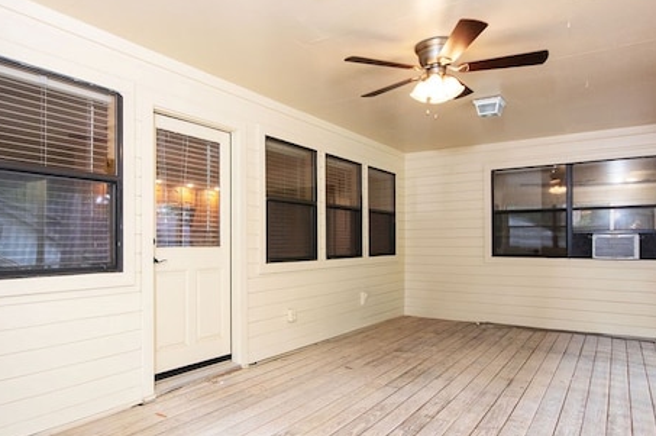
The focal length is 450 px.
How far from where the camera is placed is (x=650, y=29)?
125 inches

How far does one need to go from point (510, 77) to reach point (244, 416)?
3.44 meters

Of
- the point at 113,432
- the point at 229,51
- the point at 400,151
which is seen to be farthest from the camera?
the point at 400,151

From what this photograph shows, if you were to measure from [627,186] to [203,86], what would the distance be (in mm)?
5162

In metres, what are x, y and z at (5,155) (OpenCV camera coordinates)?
(-1.86, -0.36, 2.42)

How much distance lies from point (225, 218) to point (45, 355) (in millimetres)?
1874

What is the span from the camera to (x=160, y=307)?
136 inches

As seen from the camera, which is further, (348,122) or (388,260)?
(388,260)

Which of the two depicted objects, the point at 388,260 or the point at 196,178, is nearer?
the point at 196,178

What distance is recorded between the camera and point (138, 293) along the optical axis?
3.11 meters

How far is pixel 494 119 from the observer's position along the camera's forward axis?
5.36 meters

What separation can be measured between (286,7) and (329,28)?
382 mm

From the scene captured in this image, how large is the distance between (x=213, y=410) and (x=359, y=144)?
3.97 metres

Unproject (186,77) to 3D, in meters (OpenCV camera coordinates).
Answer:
(-1.15, -1.13, 3.56)

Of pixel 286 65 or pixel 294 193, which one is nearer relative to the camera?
pixel 286 65

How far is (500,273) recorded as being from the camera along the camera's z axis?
6490 mm

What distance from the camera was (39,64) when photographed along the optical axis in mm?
2577

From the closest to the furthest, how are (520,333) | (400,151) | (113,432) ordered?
(113,432) → (520,333) → (400,151)

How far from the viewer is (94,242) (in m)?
2.88

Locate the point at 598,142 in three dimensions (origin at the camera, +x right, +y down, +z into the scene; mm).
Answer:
(3306, -928, 5968)

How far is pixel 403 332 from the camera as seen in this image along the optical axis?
229 inches

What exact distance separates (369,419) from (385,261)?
12.2ft

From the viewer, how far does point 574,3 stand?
2.80 metres
